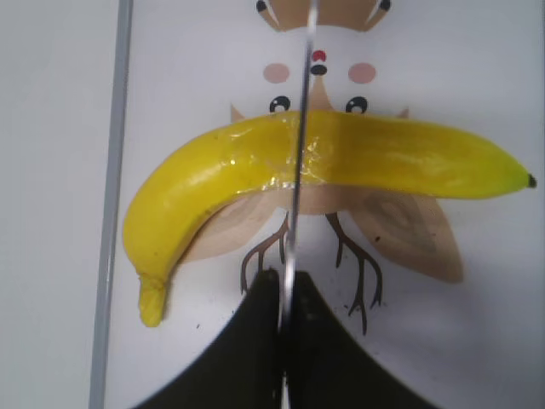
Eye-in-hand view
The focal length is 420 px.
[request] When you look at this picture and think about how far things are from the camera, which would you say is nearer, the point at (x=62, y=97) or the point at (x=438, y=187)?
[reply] The point at (x=438, y=187)
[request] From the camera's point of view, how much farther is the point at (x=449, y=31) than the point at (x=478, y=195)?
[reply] 0.032 m
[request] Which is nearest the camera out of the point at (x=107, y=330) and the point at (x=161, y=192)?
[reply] The point at (x=161, y=192)
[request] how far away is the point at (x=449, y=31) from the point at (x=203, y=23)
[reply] 0.124 m
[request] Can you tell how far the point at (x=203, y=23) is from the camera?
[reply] 0.221 m
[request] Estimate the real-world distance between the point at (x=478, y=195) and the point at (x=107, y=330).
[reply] 0.186 m
